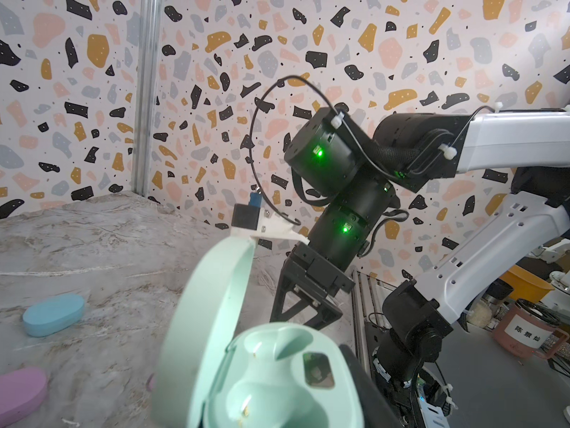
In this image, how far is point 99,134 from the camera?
620 mm

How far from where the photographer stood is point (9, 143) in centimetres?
45.6

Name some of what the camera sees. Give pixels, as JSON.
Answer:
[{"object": "case", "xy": [271, 373]}]

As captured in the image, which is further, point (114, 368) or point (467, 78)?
point (467, 78)

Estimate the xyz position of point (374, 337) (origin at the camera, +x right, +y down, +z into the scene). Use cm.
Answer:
(18.0, 23.4, 47.1)

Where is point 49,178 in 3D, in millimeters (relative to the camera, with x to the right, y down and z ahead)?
(-532, -75, 539)

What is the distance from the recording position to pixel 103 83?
23.27 inches

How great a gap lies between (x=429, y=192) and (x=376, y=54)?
0.35 m

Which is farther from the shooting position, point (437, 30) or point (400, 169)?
point (437, 30)

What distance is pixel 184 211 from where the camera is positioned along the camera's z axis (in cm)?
79.8

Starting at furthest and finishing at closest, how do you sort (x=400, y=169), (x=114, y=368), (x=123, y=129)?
(x=123, y=129), (x=114, y=368), (x=400, y=169)

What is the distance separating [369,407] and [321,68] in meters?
0.69

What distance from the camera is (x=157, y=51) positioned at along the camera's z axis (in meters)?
0.68

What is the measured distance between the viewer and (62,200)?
0.58 meters

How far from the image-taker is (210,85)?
68.4cm

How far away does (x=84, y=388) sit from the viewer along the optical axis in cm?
25.6

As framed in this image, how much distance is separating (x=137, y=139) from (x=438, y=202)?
885mm

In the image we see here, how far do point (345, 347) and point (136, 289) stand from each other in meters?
0.43
